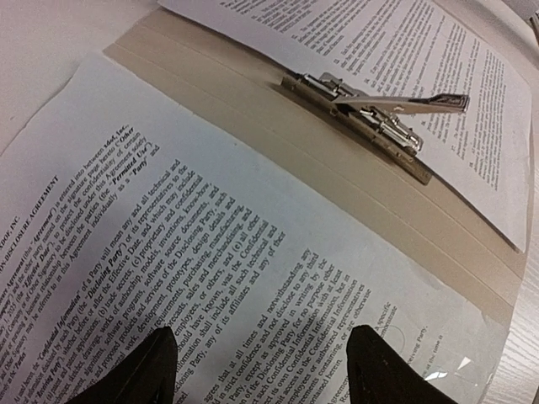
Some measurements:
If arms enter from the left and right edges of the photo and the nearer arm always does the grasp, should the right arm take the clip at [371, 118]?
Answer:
Yes.
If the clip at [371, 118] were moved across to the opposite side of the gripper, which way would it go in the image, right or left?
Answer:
Left.
